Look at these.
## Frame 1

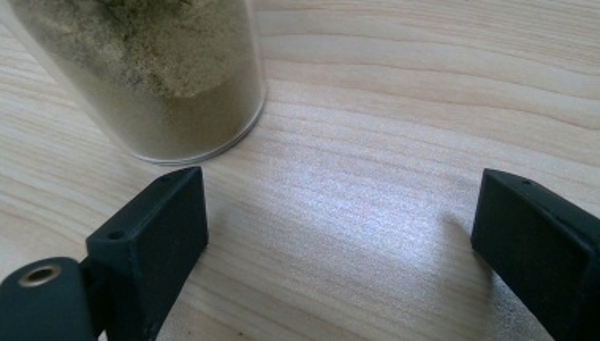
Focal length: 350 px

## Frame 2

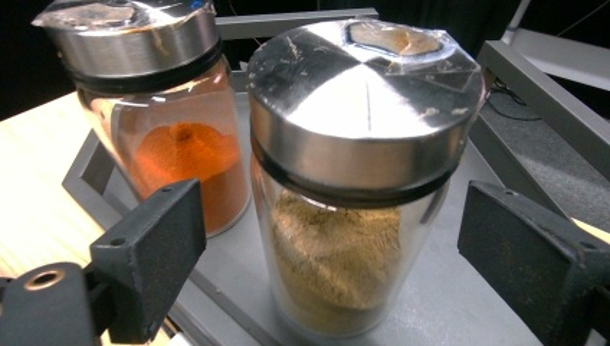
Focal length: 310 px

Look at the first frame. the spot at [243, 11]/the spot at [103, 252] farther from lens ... The spot at [243, 11].
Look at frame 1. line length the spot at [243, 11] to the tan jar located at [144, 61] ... 39 mm.
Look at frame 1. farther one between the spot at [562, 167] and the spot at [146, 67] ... The spot at [562, 167].
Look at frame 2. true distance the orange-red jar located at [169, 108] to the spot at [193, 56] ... 21 mm.
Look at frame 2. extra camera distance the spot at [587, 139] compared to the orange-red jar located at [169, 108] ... 29 mm.
